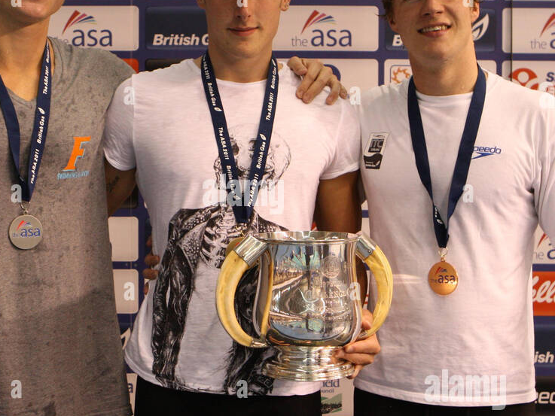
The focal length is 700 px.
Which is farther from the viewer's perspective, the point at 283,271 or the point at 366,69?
the point at 366,69

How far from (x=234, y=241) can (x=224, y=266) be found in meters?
0.11

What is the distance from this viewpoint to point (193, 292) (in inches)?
69.5

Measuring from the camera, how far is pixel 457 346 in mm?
1792

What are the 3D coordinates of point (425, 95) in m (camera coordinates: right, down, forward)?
(0.40, -0.31, 1.94)

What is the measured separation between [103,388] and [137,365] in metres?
0.14

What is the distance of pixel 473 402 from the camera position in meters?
1.78

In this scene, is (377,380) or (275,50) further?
(275,50)

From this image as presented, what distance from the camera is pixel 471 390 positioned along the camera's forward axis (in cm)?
178

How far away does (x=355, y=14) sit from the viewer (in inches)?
113

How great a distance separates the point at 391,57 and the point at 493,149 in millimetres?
1142

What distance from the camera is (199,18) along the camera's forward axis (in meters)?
2.85

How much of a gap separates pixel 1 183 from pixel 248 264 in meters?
0.67

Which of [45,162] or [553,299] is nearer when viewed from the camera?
[45,162]

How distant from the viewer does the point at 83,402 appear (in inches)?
71.8

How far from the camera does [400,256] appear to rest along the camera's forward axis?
1.84 metres

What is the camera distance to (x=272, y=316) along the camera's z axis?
1608mm

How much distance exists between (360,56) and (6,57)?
1530 millimetres

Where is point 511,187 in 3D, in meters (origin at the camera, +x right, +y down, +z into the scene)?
(0.60, -0.05, 1.83)

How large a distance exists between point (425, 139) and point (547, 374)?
1.55 meters

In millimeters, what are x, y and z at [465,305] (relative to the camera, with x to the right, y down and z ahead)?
(475, 250, 1802)
